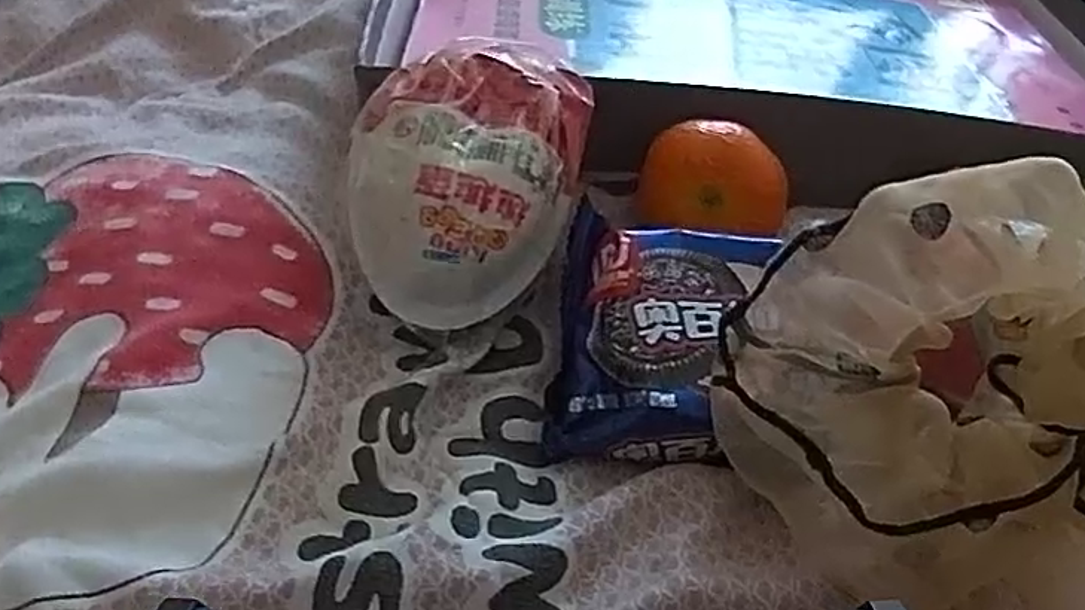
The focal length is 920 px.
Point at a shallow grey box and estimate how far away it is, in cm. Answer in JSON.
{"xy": [840, 148], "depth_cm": 25.0}
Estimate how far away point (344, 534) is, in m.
0.177
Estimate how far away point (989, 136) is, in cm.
24.6
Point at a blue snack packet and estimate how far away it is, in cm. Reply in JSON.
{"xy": [642, 295], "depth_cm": 20.4}
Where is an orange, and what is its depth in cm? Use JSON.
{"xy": [707, 174], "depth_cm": 22.7}
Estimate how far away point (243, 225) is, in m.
0.228
